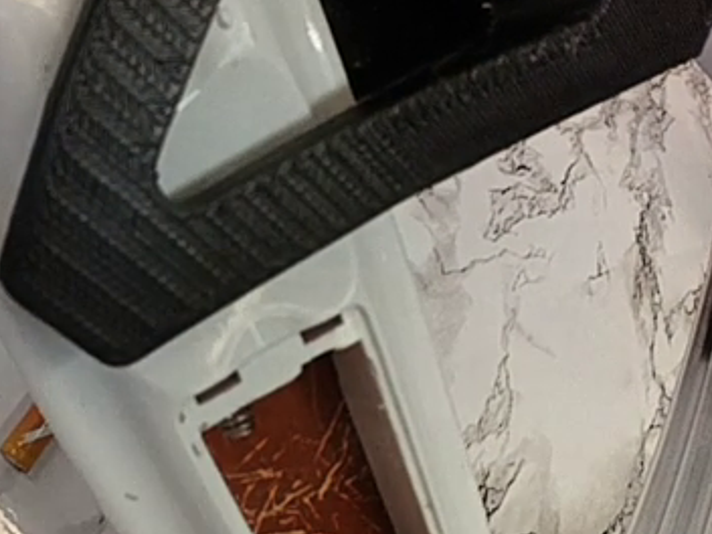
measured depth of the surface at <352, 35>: 8 cm.
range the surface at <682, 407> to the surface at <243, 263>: 29 cm.
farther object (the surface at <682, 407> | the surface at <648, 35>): The surface at <682, 407>.
